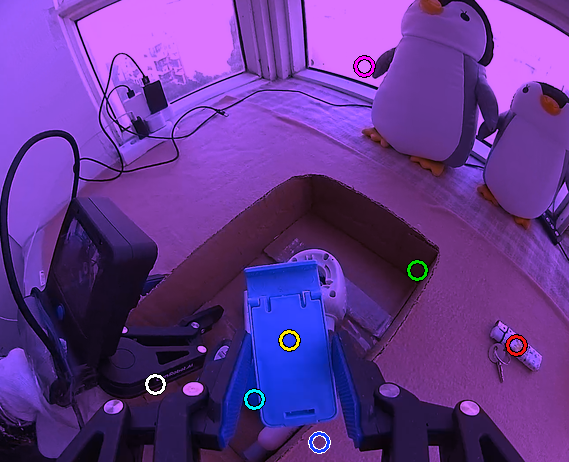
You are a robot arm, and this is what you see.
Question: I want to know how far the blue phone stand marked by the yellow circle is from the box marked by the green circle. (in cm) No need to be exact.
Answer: ~18 centimetres

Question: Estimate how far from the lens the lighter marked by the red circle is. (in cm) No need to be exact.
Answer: ~19 centimetres

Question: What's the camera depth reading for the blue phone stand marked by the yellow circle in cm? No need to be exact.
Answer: ~11 centimetres

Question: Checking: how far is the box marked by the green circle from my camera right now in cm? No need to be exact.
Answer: ~25 centimetres

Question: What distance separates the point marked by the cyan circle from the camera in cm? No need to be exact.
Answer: ~18 centimetres

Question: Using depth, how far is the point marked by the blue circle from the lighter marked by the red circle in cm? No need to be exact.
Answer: ~23 centimetres

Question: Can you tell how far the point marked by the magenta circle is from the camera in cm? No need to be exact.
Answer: ~51 centimetres

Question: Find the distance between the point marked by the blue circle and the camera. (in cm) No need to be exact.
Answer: ~18 centimetres

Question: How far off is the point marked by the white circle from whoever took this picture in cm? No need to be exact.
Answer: ~15 centimetres

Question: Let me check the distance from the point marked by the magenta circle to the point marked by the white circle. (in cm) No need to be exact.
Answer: ~64 centimetres

